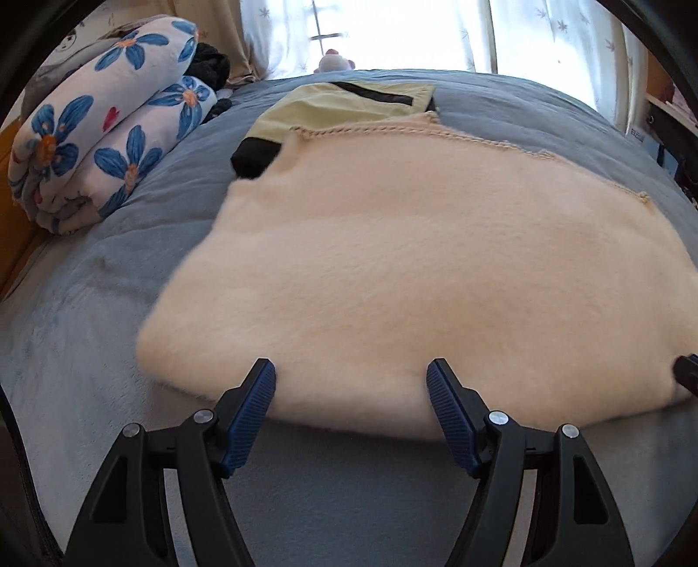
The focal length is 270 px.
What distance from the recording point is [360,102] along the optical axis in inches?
13.96

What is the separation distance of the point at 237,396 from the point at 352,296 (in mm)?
77

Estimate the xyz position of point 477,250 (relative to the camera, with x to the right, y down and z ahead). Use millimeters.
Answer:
(74, -26, 138)

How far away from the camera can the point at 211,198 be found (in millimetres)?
290

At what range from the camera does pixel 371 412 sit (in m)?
0.11

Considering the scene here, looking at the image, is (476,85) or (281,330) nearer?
(281,330)

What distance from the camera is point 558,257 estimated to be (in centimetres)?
12.2

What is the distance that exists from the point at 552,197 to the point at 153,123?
0.77 m

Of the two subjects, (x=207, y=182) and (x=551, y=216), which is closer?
(x=551, y=216)

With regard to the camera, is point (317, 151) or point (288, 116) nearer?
point (317, 151)

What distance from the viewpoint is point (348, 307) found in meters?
0.14

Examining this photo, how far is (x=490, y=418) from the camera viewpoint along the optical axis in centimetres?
6.8

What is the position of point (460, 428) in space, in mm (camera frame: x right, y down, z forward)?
(35, 41, 71)

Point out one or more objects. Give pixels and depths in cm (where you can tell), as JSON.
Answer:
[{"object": "yellow-green garment", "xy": [344, 107], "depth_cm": 32.9}, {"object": "folded cream sweater", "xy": [414, 271], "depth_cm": 14.0}, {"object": "grey bedcover", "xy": [109, 271]}]

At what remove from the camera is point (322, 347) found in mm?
124

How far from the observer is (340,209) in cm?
19.4

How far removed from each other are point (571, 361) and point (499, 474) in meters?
0.09
